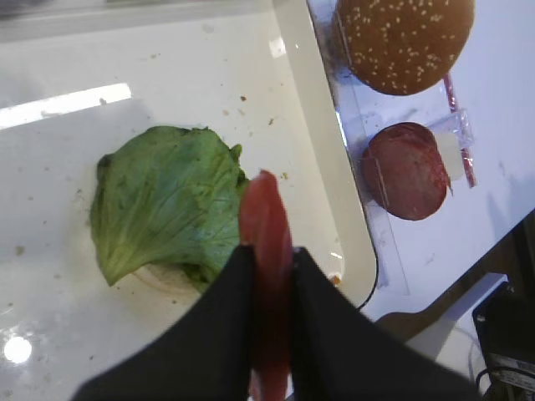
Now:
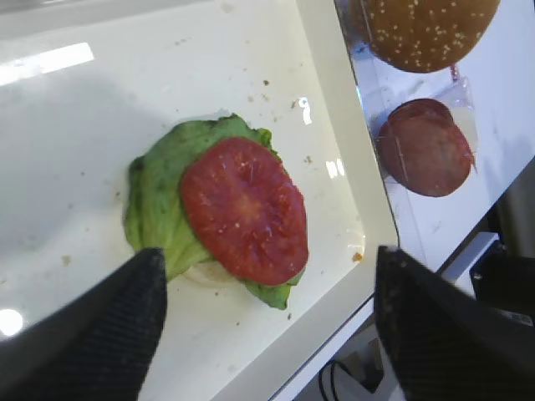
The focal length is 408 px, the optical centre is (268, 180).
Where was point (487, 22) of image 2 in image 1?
[461, 44]
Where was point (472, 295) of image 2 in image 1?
[474, 338]
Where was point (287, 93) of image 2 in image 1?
[265, 109]
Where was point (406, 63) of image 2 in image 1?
[383, 84]
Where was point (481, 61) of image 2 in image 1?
[482, 95]
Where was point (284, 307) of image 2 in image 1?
hidden
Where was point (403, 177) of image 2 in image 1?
[384, 200]
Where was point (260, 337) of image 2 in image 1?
hidden
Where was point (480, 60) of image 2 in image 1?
[481, 94]
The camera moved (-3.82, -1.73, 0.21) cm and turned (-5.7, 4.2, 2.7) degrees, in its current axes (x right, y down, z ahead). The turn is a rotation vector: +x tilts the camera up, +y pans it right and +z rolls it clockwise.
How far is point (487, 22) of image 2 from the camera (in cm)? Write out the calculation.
Same point in image 1: (461, 44)
Lens distortion: small
Corrected for the turn = (461, 44) rotated by (5.7, -4.2, -2.7) degrees = (425, -6)
Disparity in x = 425 - 487 = -62 px
Pixels from centre = 425 - 268 = 157 px
Depth = (focal length × move right - pixels from centre × move ahead) / disparity = (408 × (-3.82) - 157 × 0.21) / (-62) = (-1558.56 - 32.97) / (-62) = -1591.53 / (-62) = 25.7 cm
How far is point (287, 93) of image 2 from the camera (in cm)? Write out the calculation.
Same point in image 1: (265, 109)
Lens distortion: small
Corrected for the turn = (265, 109) rotated by (5.7, -4.2, -2.7) degrees = (230, 67)
Disparity in x = 230 - 287 = -57 px
Pixels from centre = 230 - 268 = -38 px
Depth = (focal length × move right - pixels from centre × move ahead) / disparity = (408 × (-3.82) - (-38) × 0.21) / (-57) = (-1558.56 - (-7.98)) / (-57) = -1550.58 / (-57) = 27.2 cm
